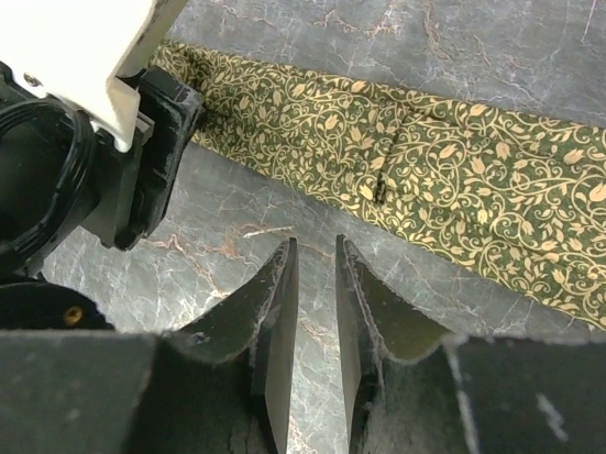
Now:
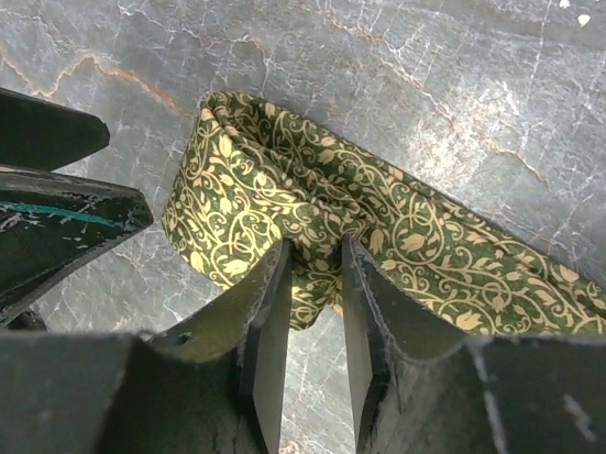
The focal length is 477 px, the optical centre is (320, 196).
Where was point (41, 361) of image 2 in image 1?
on the gripper
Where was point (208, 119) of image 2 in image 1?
hidden
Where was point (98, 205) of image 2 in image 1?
moved
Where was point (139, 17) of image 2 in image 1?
hidden
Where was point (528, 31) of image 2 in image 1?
out of view
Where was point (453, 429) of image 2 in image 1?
on the gripper
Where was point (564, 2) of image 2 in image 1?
out of view
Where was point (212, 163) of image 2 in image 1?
hidden
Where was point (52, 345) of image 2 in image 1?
on the gripper
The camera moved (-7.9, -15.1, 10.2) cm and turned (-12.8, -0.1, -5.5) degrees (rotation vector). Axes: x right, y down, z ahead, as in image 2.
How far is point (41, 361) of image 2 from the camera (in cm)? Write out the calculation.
In image 1: it moves with the camera, so can't triangulate
Depth ≈ 3.3 cm
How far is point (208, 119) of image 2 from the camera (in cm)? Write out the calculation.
In image 1: hidden, so can't triangulate
Depth ≈ 15.4 cm
